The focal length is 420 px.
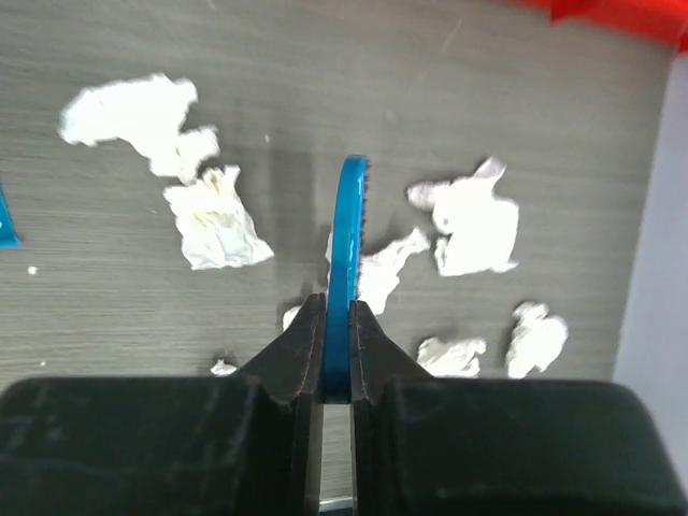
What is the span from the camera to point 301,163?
0.302 meters

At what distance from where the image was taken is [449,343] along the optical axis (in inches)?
14.28

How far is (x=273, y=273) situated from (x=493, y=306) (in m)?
0.198

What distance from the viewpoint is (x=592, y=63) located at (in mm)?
361

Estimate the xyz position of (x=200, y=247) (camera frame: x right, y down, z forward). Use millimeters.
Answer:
(-100, -7, 289)

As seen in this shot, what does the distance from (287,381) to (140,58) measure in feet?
0.868

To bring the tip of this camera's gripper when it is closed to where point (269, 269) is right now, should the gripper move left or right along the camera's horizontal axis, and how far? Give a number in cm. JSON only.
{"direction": "left", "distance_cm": 5.3}

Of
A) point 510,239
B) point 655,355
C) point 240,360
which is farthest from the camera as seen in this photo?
point 655,355

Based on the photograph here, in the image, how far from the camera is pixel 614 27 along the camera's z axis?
0.361 metres

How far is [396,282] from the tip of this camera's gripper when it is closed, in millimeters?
186

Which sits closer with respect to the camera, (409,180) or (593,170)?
(409,180)

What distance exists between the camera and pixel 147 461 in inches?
1.20

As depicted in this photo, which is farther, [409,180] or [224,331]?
[409,180]

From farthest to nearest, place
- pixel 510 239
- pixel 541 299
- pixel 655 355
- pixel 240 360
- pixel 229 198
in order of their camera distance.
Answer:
pixel 655 355
pixel 541 299
pixel 510 239
pixel 240 360
pixel 229 198

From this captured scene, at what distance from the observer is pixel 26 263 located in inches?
10.29

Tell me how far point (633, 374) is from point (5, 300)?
558 mm

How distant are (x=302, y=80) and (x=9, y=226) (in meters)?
0.208

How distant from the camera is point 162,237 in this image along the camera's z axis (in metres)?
0.283

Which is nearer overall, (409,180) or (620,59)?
(409,180)

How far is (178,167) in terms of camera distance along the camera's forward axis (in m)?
0.276

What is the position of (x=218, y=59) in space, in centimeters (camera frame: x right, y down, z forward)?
(-8.4, -13.0, 27.5)

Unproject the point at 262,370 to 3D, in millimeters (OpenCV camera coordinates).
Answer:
(-16, 22, 84)

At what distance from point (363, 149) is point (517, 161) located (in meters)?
0.138

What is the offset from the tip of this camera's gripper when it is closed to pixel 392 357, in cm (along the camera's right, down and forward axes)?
(1.3, 0.4, -5.9)

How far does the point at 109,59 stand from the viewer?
257 mm

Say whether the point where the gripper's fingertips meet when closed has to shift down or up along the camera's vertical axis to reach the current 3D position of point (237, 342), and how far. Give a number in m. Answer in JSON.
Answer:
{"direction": "down", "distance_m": 0.044}

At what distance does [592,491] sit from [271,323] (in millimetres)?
296
